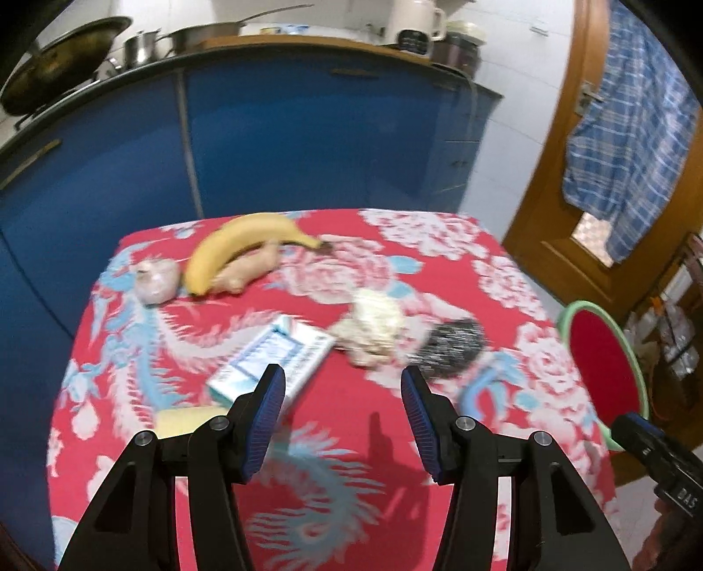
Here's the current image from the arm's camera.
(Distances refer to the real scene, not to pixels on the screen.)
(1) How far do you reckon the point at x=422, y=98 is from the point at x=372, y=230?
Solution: 597 mm
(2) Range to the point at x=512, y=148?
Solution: 927 mm
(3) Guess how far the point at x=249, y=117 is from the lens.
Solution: 382 mm
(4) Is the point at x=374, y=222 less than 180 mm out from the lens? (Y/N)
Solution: N
